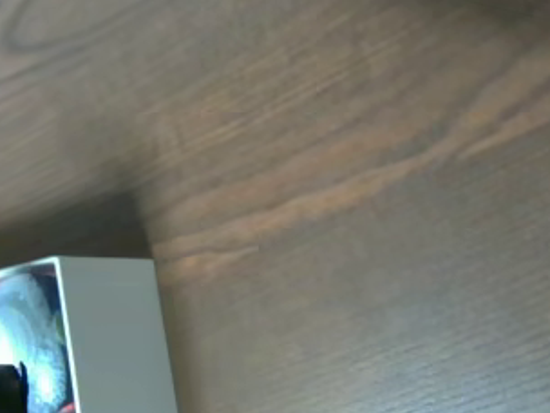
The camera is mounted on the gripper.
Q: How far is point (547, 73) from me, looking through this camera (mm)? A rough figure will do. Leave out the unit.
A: 319
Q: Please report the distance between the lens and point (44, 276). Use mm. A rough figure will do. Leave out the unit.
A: 341
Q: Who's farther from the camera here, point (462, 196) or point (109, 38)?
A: point (109, 38)
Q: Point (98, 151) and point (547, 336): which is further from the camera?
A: point (98, 151)
